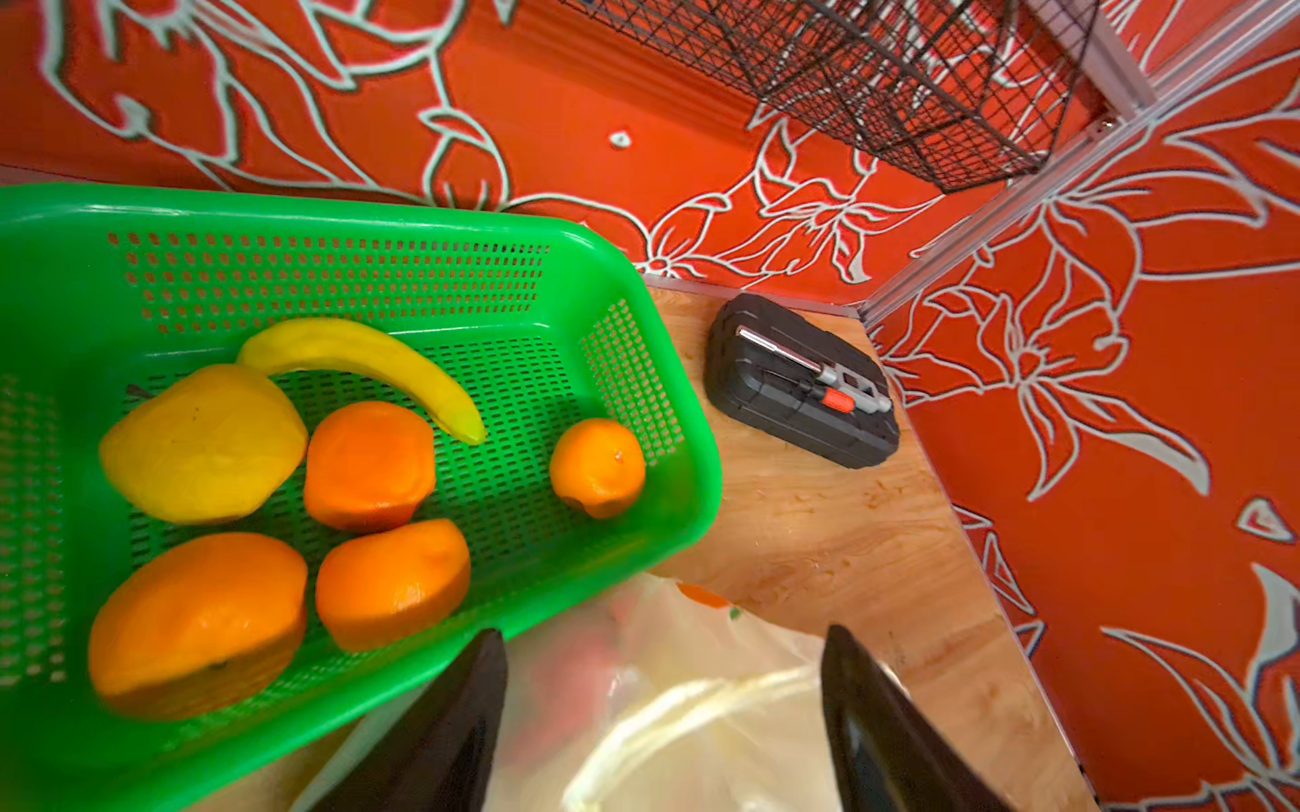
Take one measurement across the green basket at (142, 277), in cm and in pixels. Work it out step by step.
True size ≈ 26.6 cm
Opposite edges: (360, 203), (360, 714)
Apparent size = 714 - 203 = 511 px
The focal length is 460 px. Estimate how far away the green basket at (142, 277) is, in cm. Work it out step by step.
Distance = focal length · true size / apparent size = 460 · 26.6 / 511 = 23.9 cm
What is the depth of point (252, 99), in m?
0.315
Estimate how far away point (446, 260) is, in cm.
34.2
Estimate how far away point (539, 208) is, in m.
0.458
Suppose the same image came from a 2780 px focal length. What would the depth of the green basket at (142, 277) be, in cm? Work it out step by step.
Distance = focal length · true size / apparent size = 2780 · 26.6 / 511 = 144.7 cm
